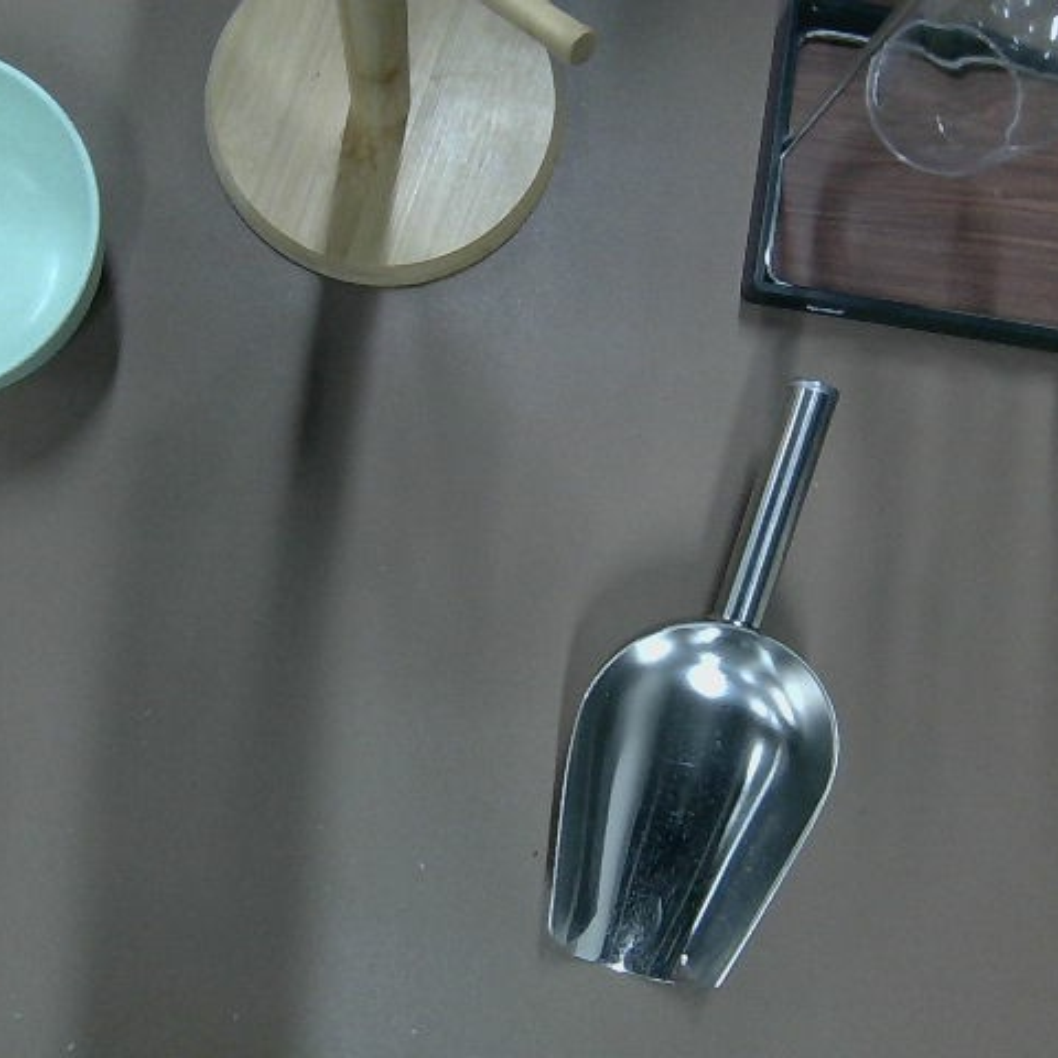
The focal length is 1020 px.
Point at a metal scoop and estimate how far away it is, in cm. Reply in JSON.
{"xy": [704, 748], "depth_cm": 38.1}
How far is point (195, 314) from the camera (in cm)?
42.4
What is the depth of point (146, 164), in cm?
42.9
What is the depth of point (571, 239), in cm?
43.1
